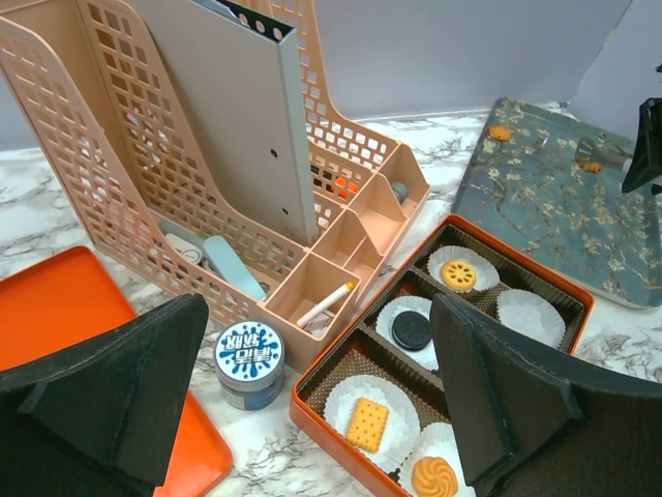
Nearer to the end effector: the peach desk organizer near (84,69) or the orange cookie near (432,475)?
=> orange cookie
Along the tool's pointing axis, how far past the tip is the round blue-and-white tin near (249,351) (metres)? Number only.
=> 0.087
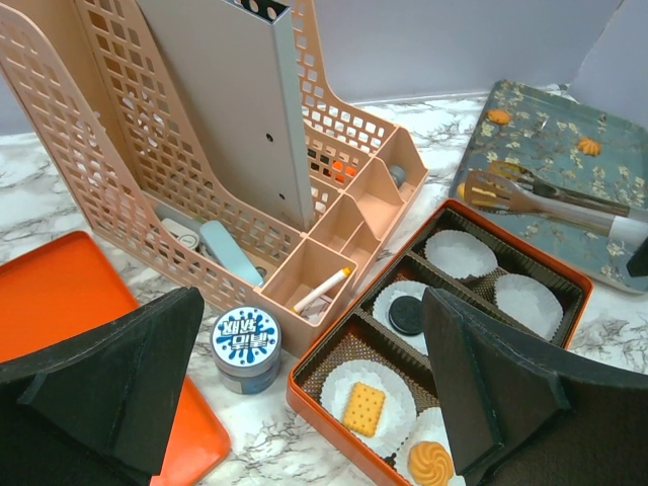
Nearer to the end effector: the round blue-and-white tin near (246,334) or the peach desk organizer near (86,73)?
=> round blue-and-white tin
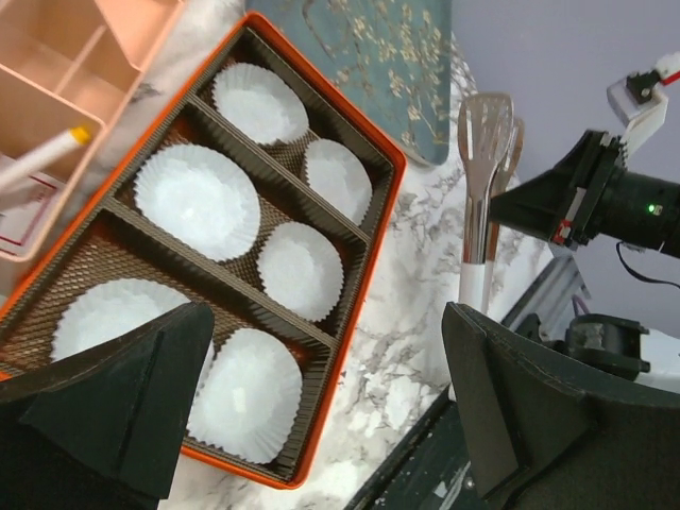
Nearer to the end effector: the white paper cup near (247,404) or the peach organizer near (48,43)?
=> white paper cup
